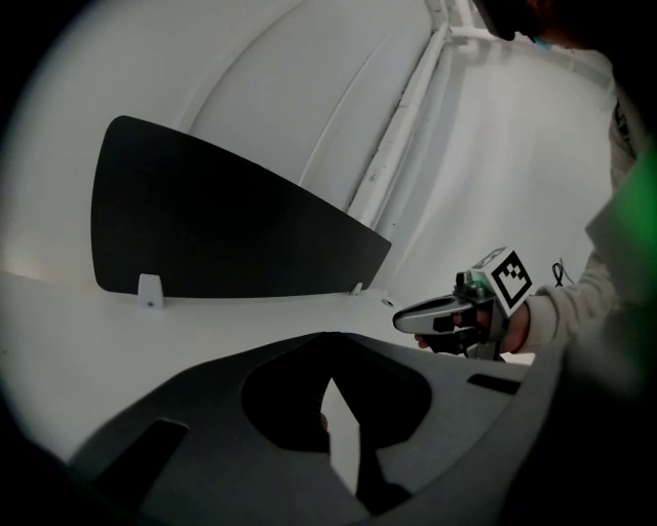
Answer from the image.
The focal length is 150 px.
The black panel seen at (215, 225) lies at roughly 199 mm from the camera.
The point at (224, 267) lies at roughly 239 mm from the camera.
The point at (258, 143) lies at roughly 278 mm from the camera.
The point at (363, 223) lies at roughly 516 mm from the camera.
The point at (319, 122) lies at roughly 339 mm from the camera.
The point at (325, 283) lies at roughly 461 mm from the camera.
